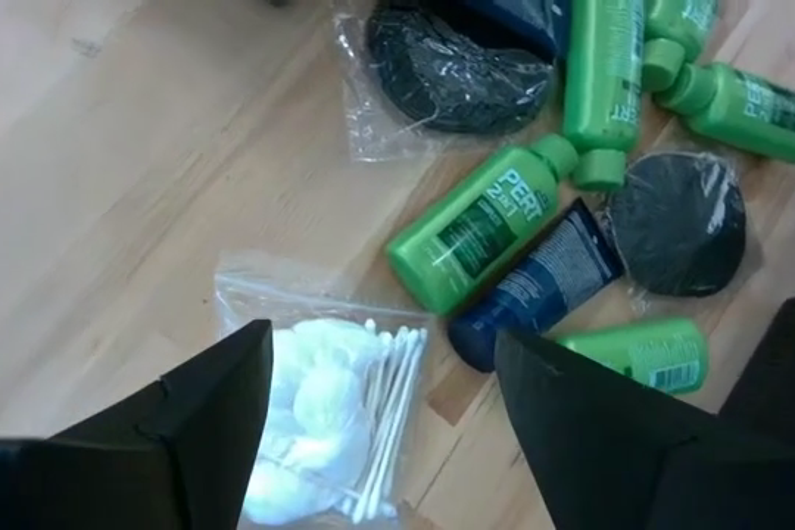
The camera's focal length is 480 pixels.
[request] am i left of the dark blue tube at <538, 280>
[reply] yes
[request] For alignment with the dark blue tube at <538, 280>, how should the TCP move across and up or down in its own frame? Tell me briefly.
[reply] You'd move 7.5 centimetres right and 2.0 centimetres down.
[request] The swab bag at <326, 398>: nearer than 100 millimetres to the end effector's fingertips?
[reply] yes
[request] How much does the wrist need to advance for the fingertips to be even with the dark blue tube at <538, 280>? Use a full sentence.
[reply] The axial distance from the jaws to the dark blue tube at <538, 280> is 9.7 centimetres.
